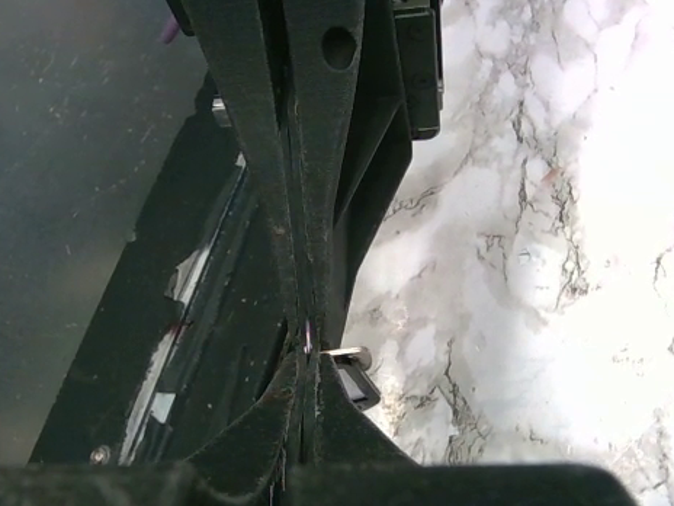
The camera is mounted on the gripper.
1. Depth reading at the spot at (419, 310)?
Roughly 29.3 cm
2. Please compute the straight-line distance between the spot at (140, 223) and the spot at (419, 310).
Roughly 19.4 cm
3. Which one's further back, the spot at (266, 108) or the spot at (594, 303)?
The spot at (594, 303)
4. how far away is the spot at (28, 51) from the camera in this shot
Roughly 50.1 cm
5. From the camera's point of view, which is nearer: the spot at (548, 435) or the spot at (140, 223)?
The spot at (548, 435)
6. distance camera the spot at (529, 121)
Roughly 32.8 cm
7. How far is the spot at (594, 303) from the spot at (28, 51)?
Roughly 49.6 cm
